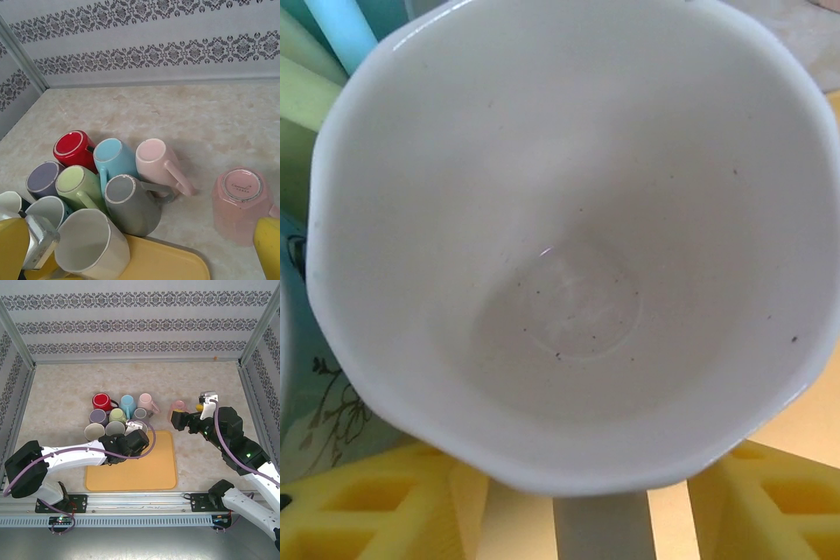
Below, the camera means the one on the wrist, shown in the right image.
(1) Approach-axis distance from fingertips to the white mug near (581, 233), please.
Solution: 0.065 m.
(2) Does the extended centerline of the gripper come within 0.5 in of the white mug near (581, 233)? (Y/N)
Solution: N.
